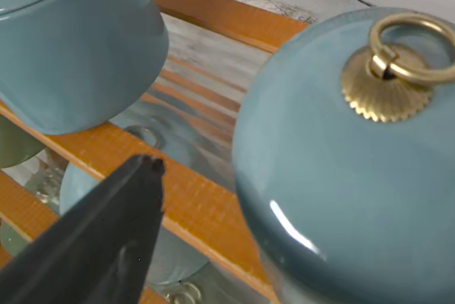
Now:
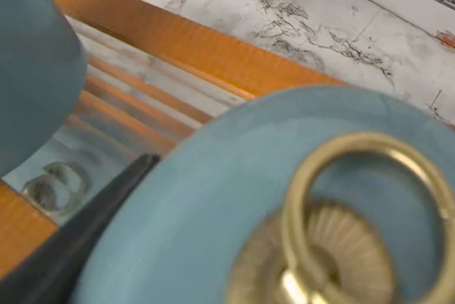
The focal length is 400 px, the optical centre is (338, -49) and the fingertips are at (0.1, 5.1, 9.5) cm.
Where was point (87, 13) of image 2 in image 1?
[160, 3]
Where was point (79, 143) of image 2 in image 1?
[149, 111]
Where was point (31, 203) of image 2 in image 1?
[135, 138]
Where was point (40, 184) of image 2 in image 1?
[135, 131]
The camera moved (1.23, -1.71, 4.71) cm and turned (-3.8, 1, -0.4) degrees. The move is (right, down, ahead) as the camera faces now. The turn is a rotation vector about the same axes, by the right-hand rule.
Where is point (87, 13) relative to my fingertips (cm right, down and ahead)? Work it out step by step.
Same point in image 1: (160, 3)
Lens distortion: small
With the camera's turn undone = (160, 3) rotated by (3.8, -1, 0.4) degrees = (152, -25)
Parallax in x = 152 - 87 = 65 px
Pixels from centre = 152 - 338 = -186 px
Depth = (focal length × move right - pixels from centre × move ahead) / parallax = (400 × 1.23 - (-186) × 4.71) / 65 = (492 - (-876.06)) / 65 = 1368.06 / 65 = 21.0 cm
Right of the camera ≈ -13.3 cm
Down from the camera ≈ 3.1 cm
Offset = (right, down, depth) - fingertips = (-13.3, 3.1, 21.0) - (0.1, 5.1, 9.5) = (-13.4, -2.0, 11.5) cm
Between the fingers? no
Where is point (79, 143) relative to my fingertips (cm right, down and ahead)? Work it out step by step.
Same point in image 1: (149, 111)
Lens distortion: small
With the camera's turn undone = (149, 111) rotated by (3.8, -1, 0.4) degrees = (144, 81)
Parallax in x = 144 - 79 = 65 px
Pixels from centre = 144 - 338 = -194 px
Depth = (focal length × move right - pixels from centre × move ahead) / parallax = (400 × 1.23 - (-194) × 4.71) / 65 = (492 - (-913.74)) / 65 = 1405.74 / 65 = 21.6 cm
Right of the camera ≈ -14.1 cm
Down from the camera ≈ 9.7 cm
Offset = (right, down, depth) - fingertips = (-14.1, 9.7, 21.6) - (0.1, 5.1, 9.5) = (-14.2, 4.6, 12.1) cm
Between the fingers? no
